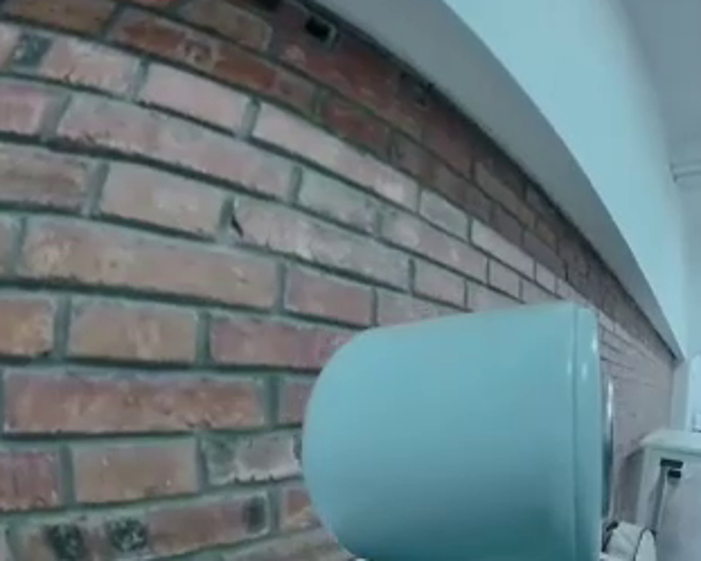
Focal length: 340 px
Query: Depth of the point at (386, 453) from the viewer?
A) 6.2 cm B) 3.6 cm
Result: A
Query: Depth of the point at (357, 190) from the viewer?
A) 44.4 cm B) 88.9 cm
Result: A
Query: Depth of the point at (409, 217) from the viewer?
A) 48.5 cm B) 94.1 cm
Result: A
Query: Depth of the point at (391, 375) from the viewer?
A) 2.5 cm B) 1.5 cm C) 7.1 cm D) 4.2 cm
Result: C
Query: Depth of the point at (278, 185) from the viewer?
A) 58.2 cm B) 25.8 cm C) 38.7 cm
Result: C
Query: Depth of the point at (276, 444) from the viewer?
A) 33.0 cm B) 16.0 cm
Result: A
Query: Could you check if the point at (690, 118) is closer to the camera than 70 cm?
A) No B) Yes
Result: A
